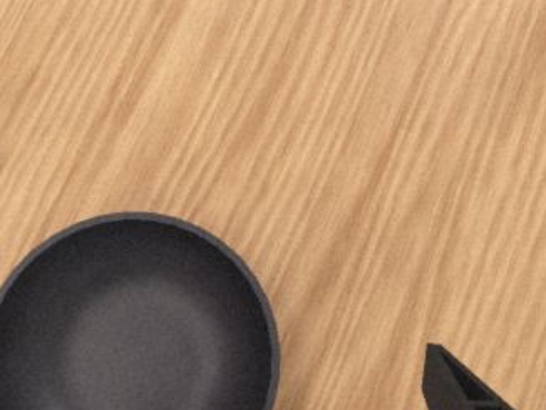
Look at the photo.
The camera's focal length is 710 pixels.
Q1. Depth of the bowl @ [128, 367] from the viewer, in mm? Just the number.
A1. 266

Q2. Checking: how far is the spot at [252, 79] from my camera right now, in mm? Just the number.
A2. 306

Q3. distance camera the spot at [59, 218]
Measure in mm. Just the number.
A3. 287

Q4. What depth would a depth sensor at the camera report for the spot at [461, 238], in mm? Just the number.
A4. 287

